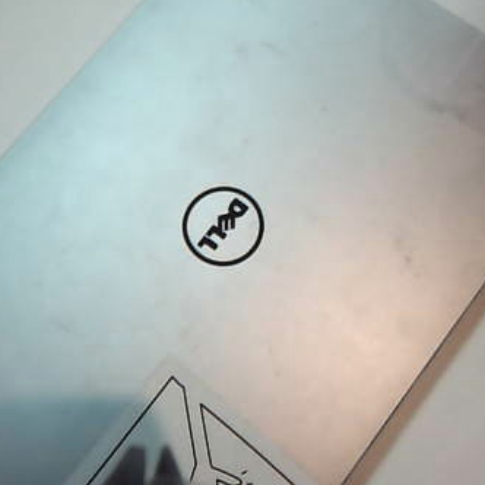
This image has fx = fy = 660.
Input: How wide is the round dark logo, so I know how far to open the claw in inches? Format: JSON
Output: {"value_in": 1.6}
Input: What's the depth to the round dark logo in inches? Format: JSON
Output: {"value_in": 12.8}
